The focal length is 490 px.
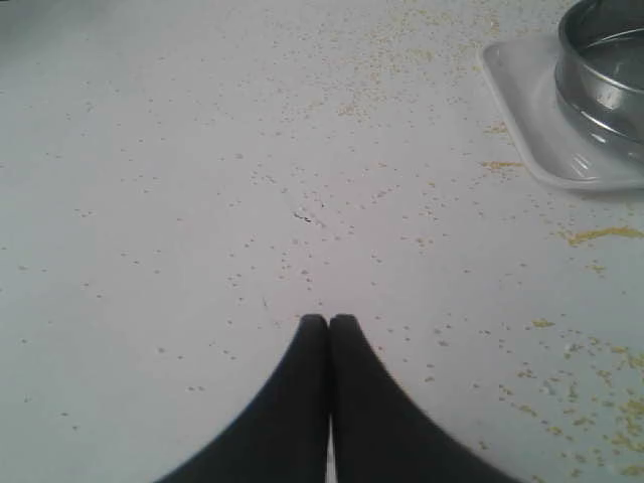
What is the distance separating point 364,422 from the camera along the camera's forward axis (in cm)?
7.3

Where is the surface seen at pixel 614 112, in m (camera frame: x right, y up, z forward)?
(0.184, 0.067, 0.314)

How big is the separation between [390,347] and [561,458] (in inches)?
3.39

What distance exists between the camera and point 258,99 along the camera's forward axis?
17.10 inches

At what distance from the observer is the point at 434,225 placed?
0.309m

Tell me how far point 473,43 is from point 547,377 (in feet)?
1.080

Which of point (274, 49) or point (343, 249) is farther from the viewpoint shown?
point (274, 49)

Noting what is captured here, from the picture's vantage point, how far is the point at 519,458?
213 mm

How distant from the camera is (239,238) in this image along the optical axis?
317 mm

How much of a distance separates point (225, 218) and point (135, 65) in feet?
0.845

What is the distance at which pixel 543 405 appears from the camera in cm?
22.7

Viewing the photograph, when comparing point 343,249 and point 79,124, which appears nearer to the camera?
point 343,249

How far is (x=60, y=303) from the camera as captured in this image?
296mm

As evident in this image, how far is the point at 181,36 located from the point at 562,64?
378 millimetres

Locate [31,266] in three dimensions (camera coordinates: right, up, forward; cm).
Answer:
(-18.4, -3.0, 31.9)

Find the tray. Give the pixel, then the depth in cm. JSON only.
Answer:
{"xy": [523, 121], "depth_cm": 36.8}

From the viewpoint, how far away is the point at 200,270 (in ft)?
0.993

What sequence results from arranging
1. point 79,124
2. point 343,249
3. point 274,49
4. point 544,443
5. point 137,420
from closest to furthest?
point 544,443 < point 137,420 < point 343,249 < point 79,124 < point 274,49
